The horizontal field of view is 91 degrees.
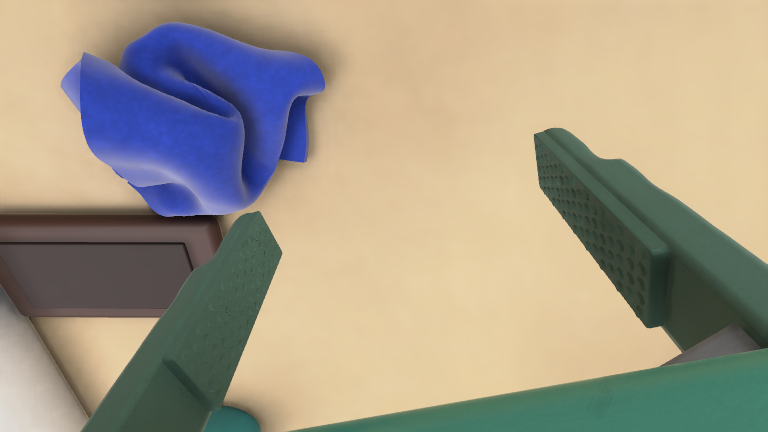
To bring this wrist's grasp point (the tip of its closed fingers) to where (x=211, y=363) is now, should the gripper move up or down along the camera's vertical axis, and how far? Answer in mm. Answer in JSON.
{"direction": "down", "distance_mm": 46}

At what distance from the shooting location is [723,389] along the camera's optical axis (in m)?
0.038

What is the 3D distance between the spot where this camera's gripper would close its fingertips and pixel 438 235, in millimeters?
108

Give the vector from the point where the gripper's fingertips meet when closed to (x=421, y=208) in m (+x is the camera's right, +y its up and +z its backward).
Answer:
(0.019, -0.002, -0.092)

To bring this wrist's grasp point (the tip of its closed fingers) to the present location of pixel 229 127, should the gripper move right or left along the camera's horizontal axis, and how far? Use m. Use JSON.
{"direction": "left", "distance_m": 0.074}

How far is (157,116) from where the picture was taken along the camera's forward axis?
15.6cm

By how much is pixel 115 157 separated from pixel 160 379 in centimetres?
11.4

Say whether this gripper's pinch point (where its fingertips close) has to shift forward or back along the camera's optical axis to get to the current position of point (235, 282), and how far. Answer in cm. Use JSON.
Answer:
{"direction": "back", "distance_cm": 2.6}

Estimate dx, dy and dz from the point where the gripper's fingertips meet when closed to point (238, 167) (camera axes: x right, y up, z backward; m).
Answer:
(-0.076, 0.017, -0.039)

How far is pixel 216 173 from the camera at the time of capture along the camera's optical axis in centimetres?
17.6

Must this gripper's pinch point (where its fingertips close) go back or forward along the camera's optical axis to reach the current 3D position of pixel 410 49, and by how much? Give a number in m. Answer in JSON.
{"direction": "forward", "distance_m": 0.045}

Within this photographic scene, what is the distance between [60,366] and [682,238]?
16.87 inches

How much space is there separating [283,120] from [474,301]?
183 millimetres

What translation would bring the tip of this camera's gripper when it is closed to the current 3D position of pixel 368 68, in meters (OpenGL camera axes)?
(-0.013, 0.069, -0.050)

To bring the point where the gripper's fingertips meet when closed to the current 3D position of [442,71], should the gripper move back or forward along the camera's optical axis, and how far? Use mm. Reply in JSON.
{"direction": "forward", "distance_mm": 50}

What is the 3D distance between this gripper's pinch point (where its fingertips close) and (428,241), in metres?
0.110

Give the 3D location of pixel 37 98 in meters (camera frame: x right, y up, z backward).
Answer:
(-0.187, 0.063, -0.206)

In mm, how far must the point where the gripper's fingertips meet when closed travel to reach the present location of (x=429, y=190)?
89

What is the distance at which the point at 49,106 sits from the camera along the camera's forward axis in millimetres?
208

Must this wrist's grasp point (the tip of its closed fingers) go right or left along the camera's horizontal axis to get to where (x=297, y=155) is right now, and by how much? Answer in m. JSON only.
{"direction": "left", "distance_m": 0.053}
